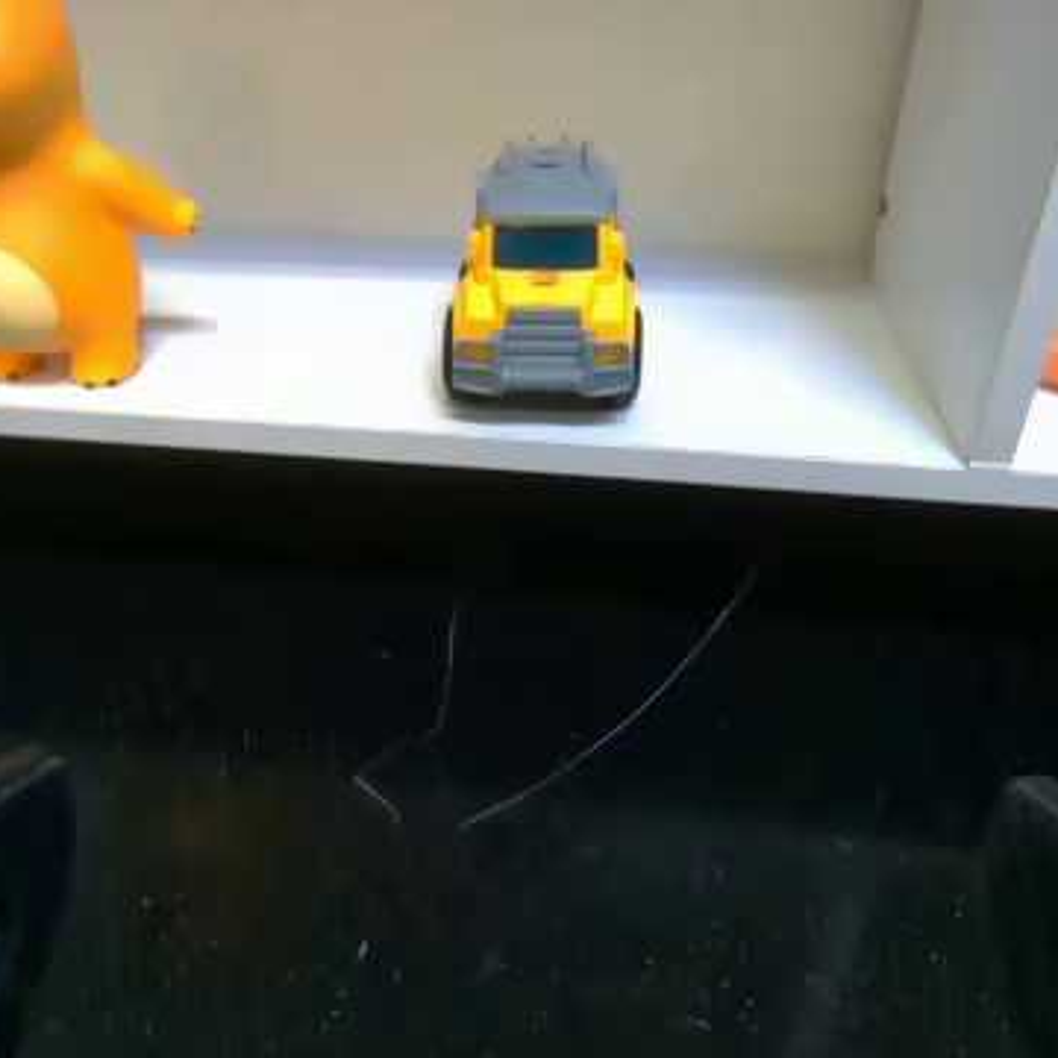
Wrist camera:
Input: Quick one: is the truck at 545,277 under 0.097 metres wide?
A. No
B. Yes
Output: B. Yes
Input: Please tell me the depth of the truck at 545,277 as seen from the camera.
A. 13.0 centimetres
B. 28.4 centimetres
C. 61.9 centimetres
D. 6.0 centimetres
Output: B. 28.4 centimetres
